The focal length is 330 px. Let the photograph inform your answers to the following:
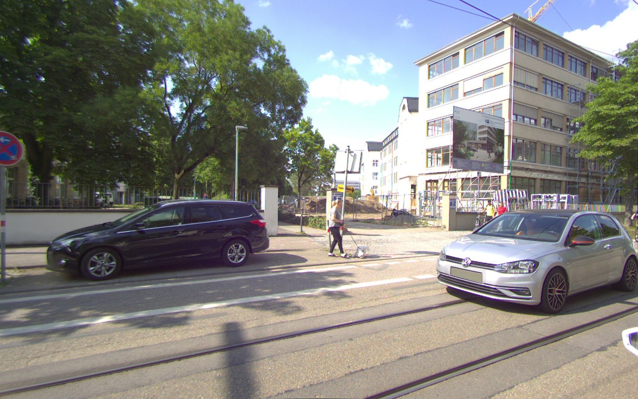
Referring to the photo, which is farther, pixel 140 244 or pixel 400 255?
pixel 400 255

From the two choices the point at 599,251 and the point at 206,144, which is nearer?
the point at 599,251

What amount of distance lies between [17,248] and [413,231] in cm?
1458

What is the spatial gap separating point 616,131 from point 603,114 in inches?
192

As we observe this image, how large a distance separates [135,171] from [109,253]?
40.5 ft

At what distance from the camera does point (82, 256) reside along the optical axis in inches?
238

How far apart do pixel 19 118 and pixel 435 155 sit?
46091 mm

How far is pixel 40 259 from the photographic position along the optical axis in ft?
24.8

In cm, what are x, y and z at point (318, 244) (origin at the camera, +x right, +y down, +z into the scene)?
(-11, 136, 1076)

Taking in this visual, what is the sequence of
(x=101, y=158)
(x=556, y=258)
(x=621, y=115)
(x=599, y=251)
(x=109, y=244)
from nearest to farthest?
(x=556, y=258) < (x=599, y=251) < (x=109, y=244) < (x=101, y=158) < (x=621, y=115)

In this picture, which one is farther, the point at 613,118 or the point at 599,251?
the point at 613,118

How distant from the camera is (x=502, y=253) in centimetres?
491

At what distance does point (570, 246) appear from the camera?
4971mm

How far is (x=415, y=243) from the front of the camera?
40.4 feet

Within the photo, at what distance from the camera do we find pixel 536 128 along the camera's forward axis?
38.8 metres

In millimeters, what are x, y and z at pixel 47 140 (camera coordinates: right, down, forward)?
(-12920, -2780, 15441)

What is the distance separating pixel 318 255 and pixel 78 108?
1378 cm

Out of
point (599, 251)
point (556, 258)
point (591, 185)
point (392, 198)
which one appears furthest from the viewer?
point (392, 198)

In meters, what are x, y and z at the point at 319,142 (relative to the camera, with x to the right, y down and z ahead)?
(-0.28, -7.79, 44.34)

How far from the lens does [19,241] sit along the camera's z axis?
930 centimetres

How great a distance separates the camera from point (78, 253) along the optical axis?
6.13 metres

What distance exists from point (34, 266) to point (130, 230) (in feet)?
8.54

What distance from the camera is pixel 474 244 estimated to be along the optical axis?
5.47 m
